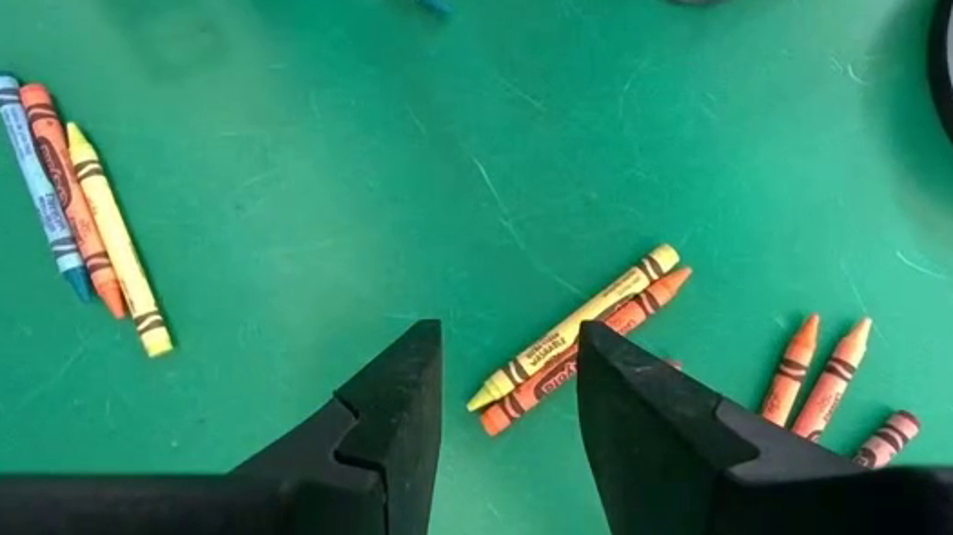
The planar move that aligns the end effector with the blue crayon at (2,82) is 18.1 centimetres left and 3.8 centimetres up.
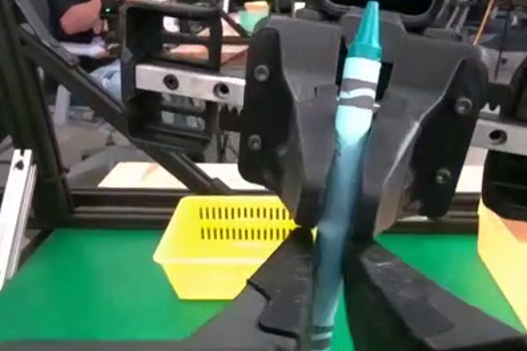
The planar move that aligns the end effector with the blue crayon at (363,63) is 0.6 centimetres right and 4.5 centimetres up.
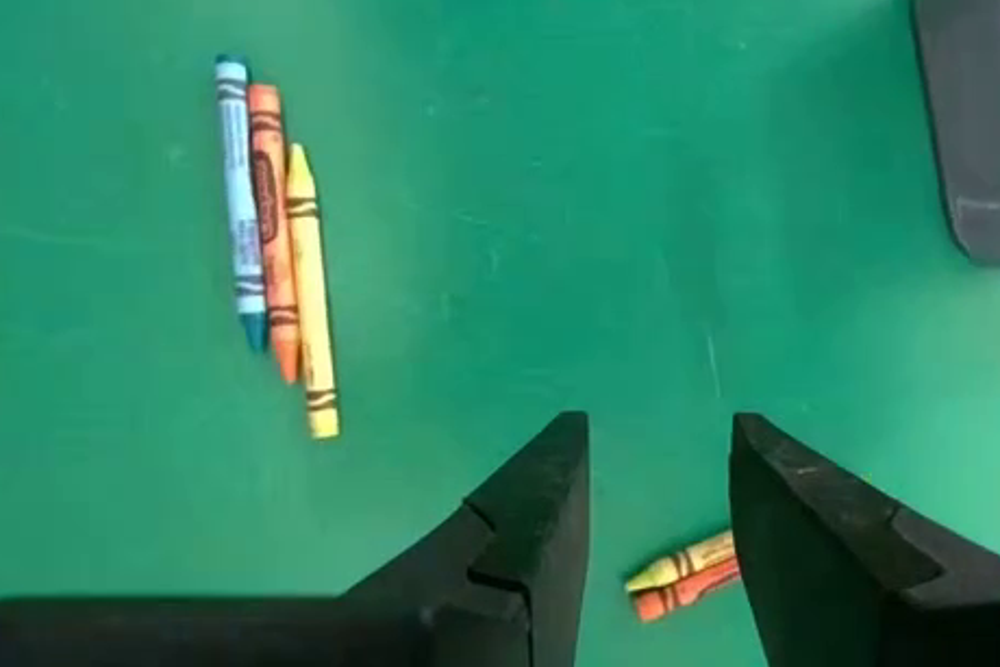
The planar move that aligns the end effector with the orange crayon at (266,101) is 11.7 centimetres left and 4.5 centimetres up.
